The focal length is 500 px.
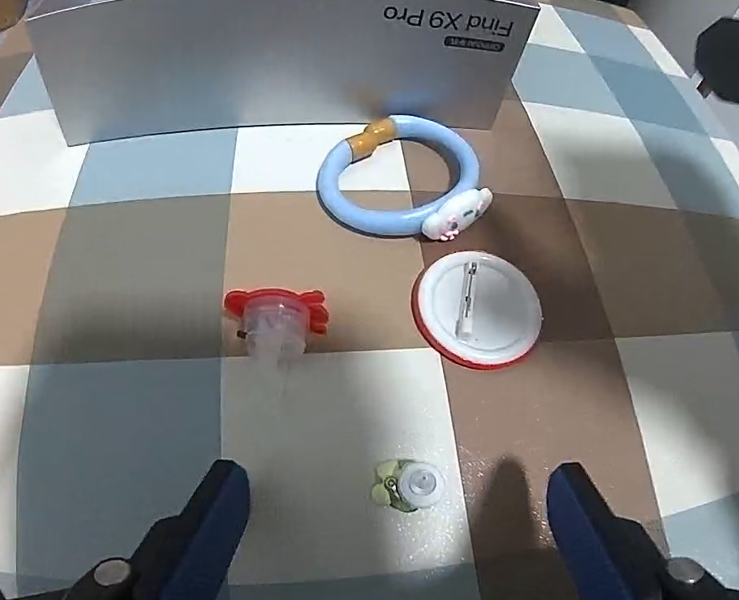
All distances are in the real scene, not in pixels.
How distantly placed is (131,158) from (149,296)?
64 millimetres

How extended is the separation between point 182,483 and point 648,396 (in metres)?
0.14

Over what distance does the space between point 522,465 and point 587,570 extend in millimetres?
52

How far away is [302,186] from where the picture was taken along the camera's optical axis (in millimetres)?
171

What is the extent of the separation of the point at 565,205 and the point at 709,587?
152 millimetres

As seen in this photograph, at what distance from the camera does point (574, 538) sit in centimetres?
8.6

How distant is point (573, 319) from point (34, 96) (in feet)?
0.83

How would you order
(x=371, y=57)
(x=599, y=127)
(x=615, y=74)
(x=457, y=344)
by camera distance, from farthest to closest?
(x=615, y=74) → (x=599, y=127) → (x=371, y=57) → (x=457, y=344)

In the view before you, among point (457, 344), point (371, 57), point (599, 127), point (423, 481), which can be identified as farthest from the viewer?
point (599, 127)

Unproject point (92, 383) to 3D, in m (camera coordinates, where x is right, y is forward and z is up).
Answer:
(-0.080, 0.127, -0.022)

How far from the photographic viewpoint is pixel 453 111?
19.0cm

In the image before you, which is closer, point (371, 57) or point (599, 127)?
point (371, 57)

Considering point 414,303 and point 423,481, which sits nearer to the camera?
point 423,481

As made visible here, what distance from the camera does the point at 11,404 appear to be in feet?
0.39

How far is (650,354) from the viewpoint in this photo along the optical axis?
0.502ft

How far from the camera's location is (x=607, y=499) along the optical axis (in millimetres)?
126

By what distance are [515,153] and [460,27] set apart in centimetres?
6.0

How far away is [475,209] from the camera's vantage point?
159mm

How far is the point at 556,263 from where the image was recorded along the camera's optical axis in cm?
16.7

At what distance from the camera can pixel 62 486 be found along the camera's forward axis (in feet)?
0.36

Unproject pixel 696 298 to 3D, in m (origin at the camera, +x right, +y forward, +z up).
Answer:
(0.130, 0.169, 0.003)

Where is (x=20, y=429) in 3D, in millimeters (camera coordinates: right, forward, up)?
(-102, 116, -35)

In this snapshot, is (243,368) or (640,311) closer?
(243,368)
